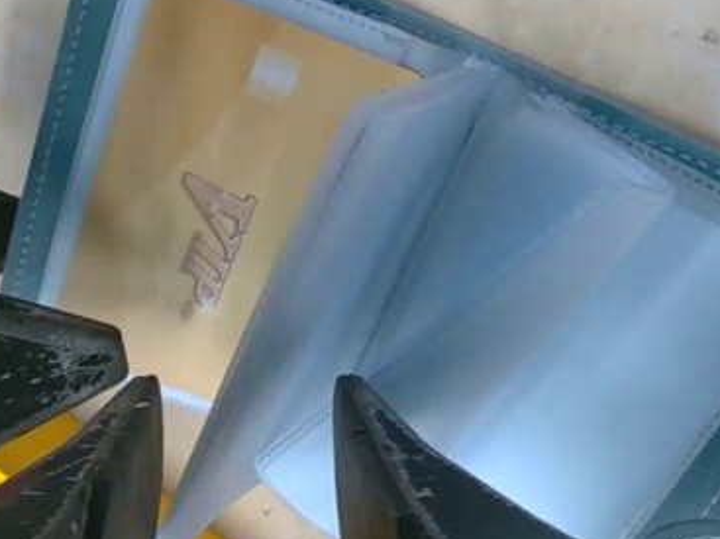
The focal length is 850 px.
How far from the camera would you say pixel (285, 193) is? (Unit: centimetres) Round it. about 17 centimetres
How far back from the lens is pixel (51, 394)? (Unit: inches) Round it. about 6 inches
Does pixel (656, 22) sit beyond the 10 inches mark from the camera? no
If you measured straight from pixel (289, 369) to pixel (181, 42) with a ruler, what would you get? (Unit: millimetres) about 66 millimetres
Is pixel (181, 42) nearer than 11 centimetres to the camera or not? no
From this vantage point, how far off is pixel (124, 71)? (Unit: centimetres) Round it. about 16 centimetres
